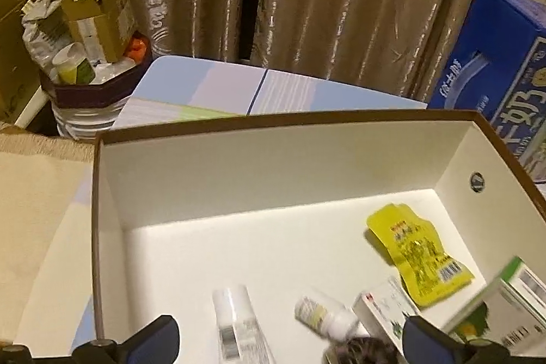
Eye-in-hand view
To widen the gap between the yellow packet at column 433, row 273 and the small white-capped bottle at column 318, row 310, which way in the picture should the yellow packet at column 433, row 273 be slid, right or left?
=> right
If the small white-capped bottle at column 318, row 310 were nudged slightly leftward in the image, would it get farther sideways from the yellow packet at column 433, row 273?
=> yes
